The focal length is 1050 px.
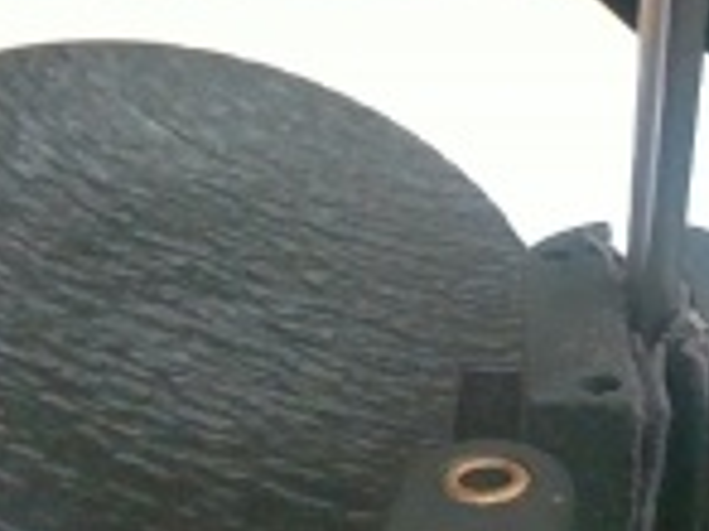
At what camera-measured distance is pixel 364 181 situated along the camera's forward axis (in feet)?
1.214

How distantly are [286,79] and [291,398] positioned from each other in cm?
13.3

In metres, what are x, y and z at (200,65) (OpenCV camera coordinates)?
(-0.051, -0.069, 0.377)

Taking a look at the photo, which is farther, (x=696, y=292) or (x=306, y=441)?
(x=306, y=441)

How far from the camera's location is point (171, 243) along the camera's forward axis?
330 mm

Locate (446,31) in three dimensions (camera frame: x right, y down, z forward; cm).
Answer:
(4.5, -11.3, 50.7)

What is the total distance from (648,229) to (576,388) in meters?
0.018

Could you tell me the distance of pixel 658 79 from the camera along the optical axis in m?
0.084

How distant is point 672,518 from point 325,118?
1.004ft

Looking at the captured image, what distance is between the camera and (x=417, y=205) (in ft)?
1.203

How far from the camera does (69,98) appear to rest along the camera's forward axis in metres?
0.349

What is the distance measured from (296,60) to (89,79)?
114 millimetres

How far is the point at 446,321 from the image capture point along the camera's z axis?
1.102ft

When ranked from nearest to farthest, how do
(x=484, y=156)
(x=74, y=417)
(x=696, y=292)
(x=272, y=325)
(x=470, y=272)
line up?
(x=696, y=292) < (x=74, y=417) < (x=272, y=325) < (x=470, y=272) < (x=484, y=156)

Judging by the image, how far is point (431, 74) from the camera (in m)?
0.471

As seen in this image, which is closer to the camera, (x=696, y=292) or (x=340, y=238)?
(x=696, y=292)

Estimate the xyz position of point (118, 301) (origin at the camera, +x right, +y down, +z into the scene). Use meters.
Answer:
(-0.064, 0.010, 0.307)

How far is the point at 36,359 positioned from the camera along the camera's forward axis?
0.931 feet

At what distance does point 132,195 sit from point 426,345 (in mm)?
101

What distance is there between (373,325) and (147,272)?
68 mm

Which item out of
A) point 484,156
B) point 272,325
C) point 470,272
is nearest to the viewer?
point 272,325

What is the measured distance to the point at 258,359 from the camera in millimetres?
308
